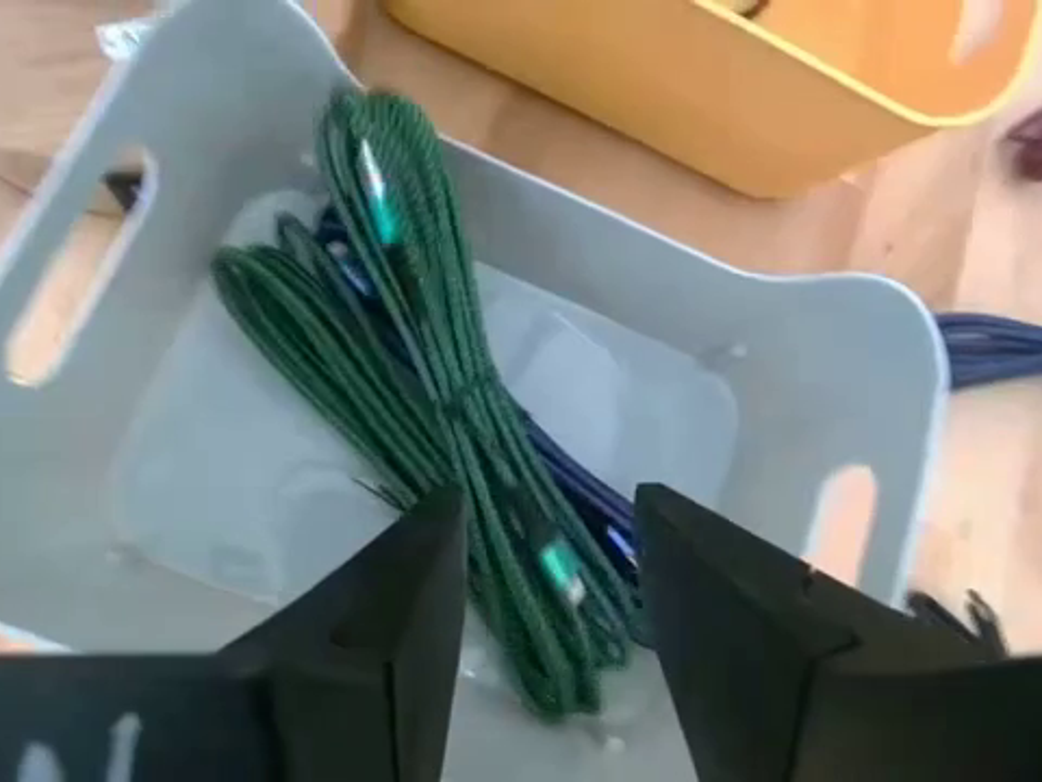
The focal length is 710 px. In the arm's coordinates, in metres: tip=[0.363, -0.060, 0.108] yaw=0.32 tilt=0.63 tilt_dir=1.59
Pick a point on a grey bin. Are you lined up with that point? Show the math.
Grey bin: pixel (9, 435)
Spot straight below the gripper: (448, 548)
Offset right in the picture ≈ -0.105 m
Offset up in the picture ≈ 0.022 m
Picture right, in the arm's axes = (cos(yaw), sin(yaw)) = (cos(0.32), sin(0.32)) = (0.949, 0.315)
Picture up, in the arm's axes = (-sin(yaw), cos(yaw)) = (-0.315, 0.949)
Move = offset right × picture right + offset up × picture up = -0.105 × (0.949, 0.315) + 0.022 × (-0.315, 0.949) = (-0.107, -0.012) m
New position = tip + move = (0.363, -0.060) + (-0.107, -0.012) = (0.256, -0.072) m
Distance to move = √((-0.107)² + (-0.012)²) = 0.108 m
Lined up (within 0.02 m)? 0.108 ≥ 0.02, so no
